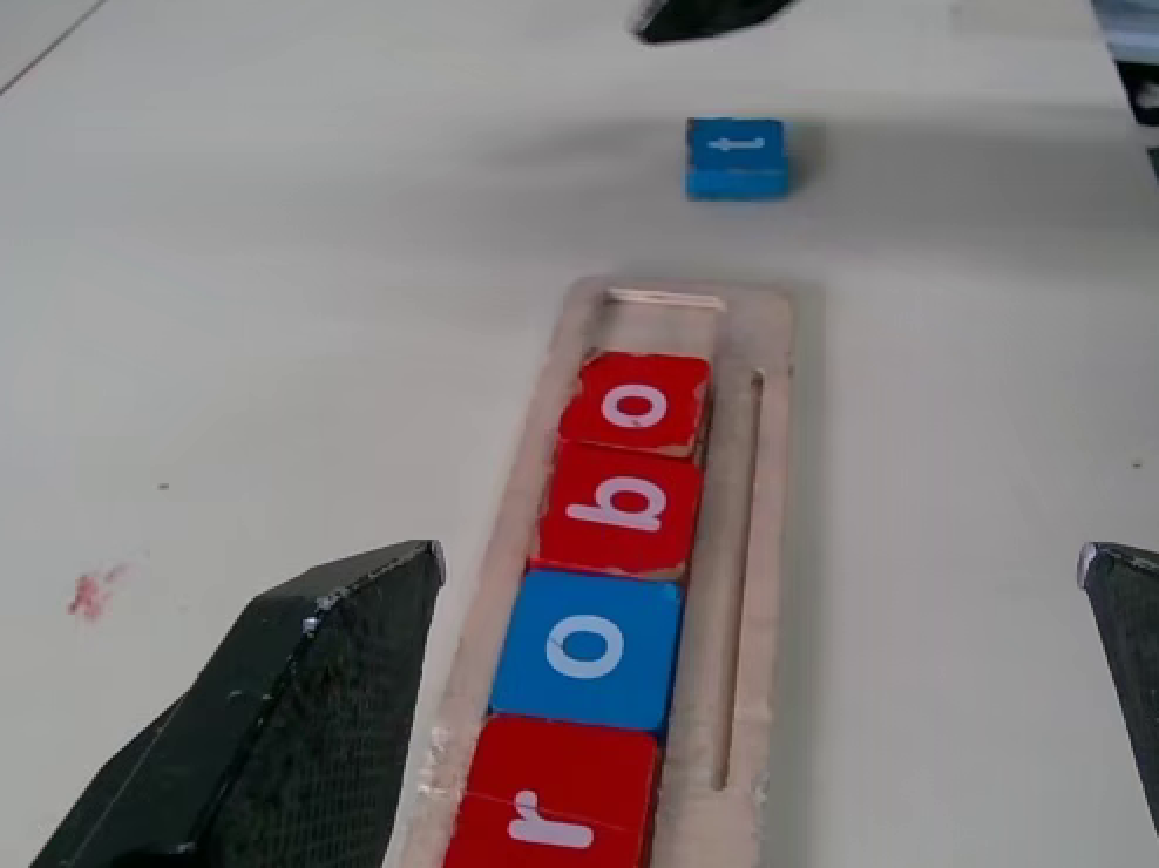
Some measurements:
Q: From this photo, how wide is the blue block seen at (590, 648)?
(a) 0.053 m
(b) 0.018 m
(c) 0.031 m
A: (c) 0.031 m
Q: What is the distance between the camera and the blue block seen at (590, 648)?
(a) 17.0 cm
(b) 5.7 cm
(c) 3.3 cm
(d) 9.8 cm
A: (a) 17.0 cm
